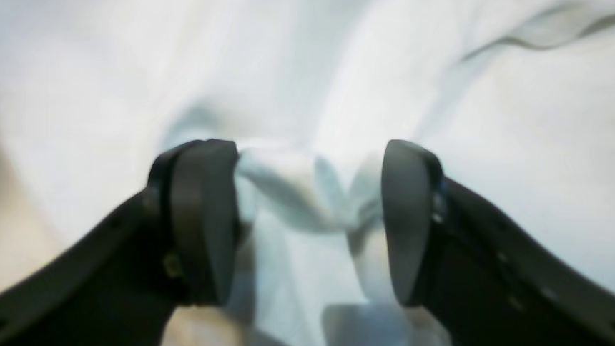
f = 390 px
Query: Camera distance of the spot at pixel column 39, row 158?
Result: about 6.0in
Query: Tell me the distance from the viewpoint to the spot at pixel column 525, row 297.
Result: about 2.7in
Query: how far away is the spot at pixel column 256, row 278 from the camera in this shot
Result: about 5.7in
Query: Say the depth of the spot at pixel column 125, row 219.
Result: about 4.0in
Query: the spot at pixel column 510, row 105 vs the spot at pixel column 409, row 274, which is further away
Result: the spot at pixel column 510, row 105
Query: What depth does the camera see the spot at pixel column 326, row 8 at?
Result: about 6.2in
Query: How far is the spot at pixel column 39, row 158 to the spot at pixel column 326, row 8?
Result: about 4.8in
